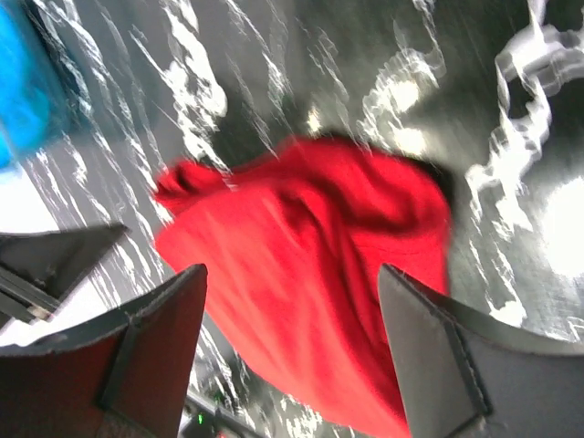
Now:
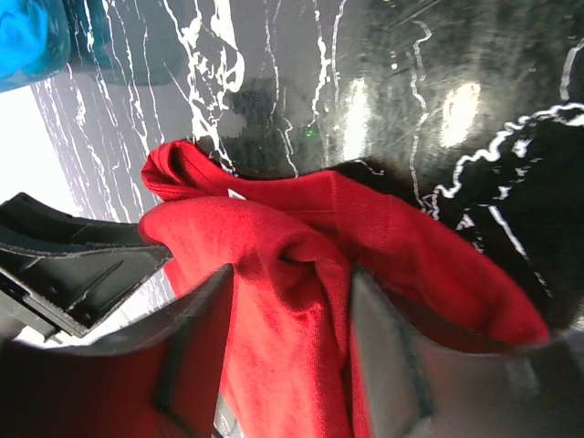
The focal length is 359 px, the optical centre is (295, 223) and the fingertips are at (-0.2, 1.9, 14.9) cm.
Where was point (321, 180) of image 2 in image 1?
[293, 152]
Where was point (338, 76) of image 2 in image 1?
[290, 83]
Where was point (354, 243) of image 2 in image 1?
[323, 181]
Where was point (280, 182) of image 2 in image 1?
[266, 165]
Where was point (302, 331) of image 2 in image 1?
[306, 256]
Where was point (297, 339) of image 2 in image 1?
[303, 265]
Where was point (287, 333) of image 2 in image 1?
[296, 264]
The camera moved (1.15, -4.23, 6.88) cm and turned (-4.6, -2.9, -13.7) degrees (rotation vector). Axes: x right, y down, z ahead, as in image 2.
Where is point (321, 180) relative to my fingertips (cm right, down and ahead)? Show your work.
In image 1: (293, 152)
Lens distortion: small
Without the rotation = (293, 152) rotated by (4.6, 2.9, 13.7) degrees = (332, 125)
Disparity in y = 125 - 180 = -55 px
Pixels from centre = 125 - 223 = -98 px
Depth = (focal length * move down - pixels from centre * move ahead) / disparity = (359 * (-4.23) - (-98) * 6.88) / (-55) = (-1518.57 - (-674.24)) / (-55) = -844.33 / (-55) = 15.4 cm
Right of the camera = (x - centre x) * depth / focal length = (321 - 295) * 15.4 / 359 = 1.1 cm
Down from the camera = (y - centre y) * depth / focal length = (180 - 223) * 15.4 / 359 = -1.8 cm
From the fingertips = (right, down, depth) - fingertips = (1.1, -1.8, 15.4) - (-0.2, 1.9, 14.9) = (1.3, -3.7, 0.5) cm
Would closing now pinch that exact spot? no
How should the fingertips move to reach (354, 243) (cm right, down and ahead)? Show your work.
In image 1: (323, 181)
Lens distortion: small
Without the rotation = (323, 181) rotated by (4.6, 2.9, 13.7) degrees = (354, 162)
Disparity in y = 162 - 243 = -81 px
Pixels from centre = 162 - 223 = -61 px
Depth = (focal length * move down - pixels from centre * move ahead) / disparity = (359 * (-4.23) - (-61) * 6.88) / (-81) = (-1518.57 - (-419.68)) / (-81) = -1098.89 / (-81) = 13.6 cm
Right of the camera = (x - centre x) * depth / focal length = (354 - 295) * 13.6 / 359 = 2.2 cm
Down from the camera = (y - centre y) * depth / focal length = (243 - 223) * 13.6 / 359 = 0.8 cm
From the fingertips = (right, down, depth) - fingertips = (2.2, 0.8, 13.6) - (-0.2, 1.9, 14.9) = (2.4, -1.1, -1.3) cm
Would closing now pinch that exact spot? maybe
